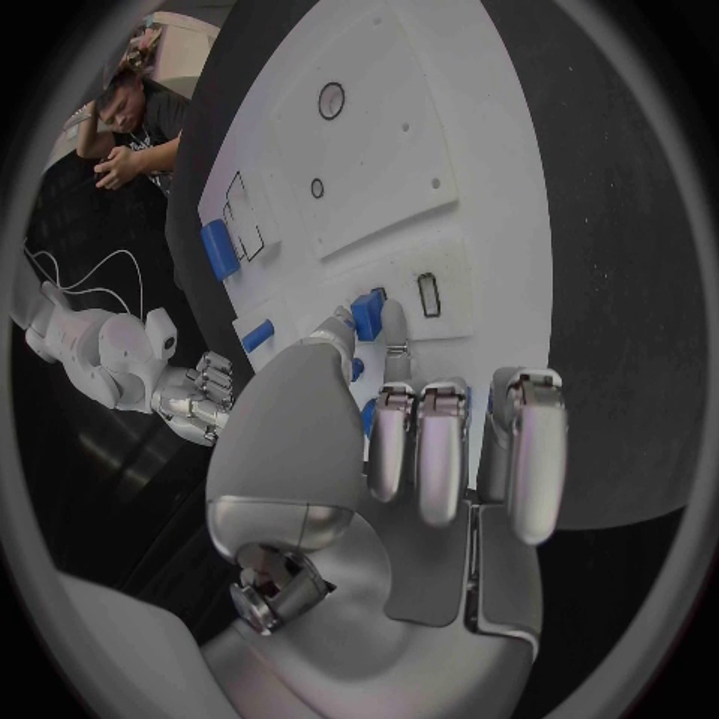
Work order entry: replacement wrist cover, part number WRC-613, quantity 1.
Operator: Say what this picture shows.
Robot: A metallic robot hand holds a blue block over white panels with outlined shapes on a white table, with another robot arm and a person off to the left.
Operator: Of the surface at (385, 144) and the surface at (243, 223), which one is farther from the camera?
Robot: the surface at (243, 223)
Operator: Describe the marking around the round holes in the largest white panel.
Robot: Dark outlines
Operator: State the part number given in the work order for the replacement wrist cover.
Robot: The part number is WRC-613.
